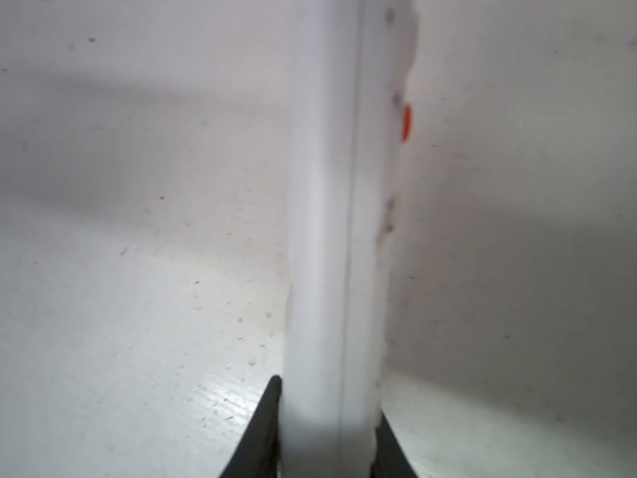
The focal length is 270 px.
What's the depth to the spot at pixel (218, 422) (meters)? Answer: 0.164 meters.
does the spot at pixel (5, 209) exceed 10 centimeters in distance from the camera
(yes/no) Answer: Yes.
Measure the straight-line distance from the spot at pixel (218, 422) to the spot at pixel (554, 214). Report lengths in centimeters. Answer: 21.7 centimeters.
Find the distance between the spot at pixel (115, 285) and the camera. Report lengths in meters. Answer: 0.195 meters.
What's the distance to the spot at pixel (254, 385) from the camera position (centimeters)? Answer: 16.2 centimeters.
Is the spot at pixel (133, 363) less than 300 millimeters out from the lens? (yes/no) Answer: Yes.
